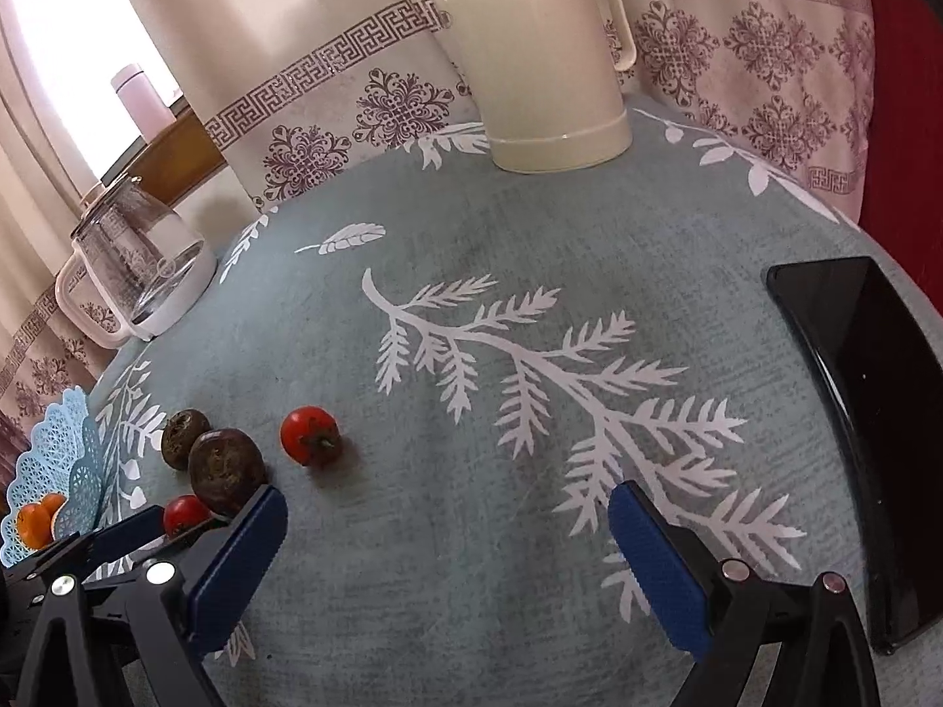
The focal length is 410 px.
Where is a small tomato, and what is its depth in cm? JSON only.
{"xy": [310, 435], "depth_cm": 16.3}
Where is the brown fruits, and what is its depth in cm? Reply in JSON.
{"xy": [226, 471], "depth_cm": 16.9}
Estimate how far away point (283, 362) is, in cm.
24.0
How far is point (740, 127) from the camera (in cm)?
44.3
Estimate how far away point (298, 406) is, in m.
0.210
